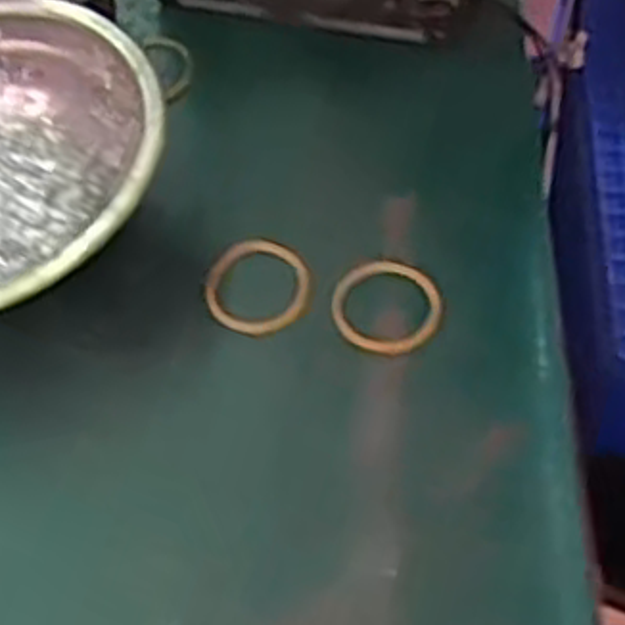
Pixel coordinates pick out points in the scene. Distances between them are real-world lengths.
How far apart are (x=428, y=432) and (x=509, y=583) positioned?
49mm

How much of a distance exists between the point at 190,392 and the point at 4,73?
13.8cm

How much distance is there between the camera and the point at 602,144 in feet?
3.473

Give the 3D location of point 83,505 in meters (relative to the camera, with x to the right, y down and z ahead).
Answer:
(-0.061, 0.051, 0.326)

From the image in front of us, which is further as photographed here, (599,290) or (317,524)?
(599,290)

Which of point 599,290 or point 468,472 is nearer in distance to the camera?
point 468,472

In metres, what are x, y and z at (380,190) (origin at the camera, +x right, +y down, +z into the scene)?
(0.022, -0.040, 0.396)

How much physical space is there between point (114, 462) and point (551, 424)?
119 millimetres

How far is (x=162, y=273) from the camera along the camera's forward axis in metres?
0.383

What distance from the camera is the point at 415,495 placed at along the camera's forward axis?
1.072 feet

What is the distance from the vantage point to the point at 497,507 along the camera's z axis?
0.322 m

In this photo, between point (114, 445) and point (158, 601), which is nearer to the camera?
point (158, 601)

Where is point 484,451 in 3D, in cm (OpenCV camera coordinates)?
(4.6, 3.7, 33.2)

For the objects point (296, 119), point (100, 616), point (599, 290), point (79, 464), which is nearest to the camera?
point (100, 616)

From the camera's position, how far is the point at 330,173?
1.326ft

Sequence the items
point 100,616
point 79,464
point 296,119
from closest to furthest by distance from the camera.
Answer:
point 100,616, point 79,464, point 296,119

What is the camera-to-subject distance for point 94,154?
1.306 ft

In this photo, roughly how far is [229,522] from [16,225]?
0.128 meters

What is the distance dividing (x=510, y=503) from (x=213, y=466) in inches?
3.10

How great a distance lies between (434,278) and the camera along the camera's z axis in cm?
37.5

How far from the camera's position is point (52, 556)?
316 millimetres

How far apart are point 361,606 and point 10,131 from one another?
0.666ft

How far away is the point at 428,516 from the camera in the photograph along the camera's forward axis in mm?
323
